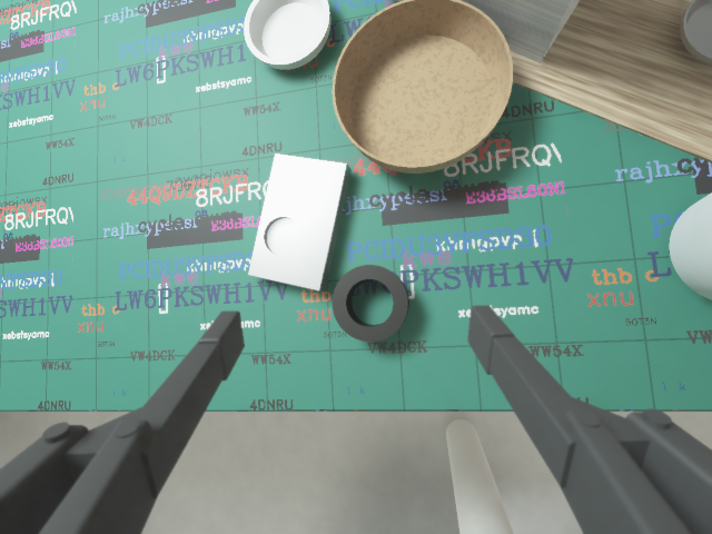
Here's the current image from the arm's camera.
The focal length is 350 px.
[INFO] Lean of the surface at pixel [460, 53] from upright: 90°
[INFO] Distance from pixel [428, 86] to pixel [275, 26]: 14 cm
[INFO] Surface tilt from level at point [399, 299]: 0°
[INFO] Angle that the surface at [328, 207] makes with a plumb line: 90°
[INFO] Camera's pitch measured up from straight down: 12°
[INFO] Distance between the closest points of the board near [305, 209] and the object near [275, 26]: 7 cm
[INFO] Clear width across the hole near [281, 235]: 3 cm
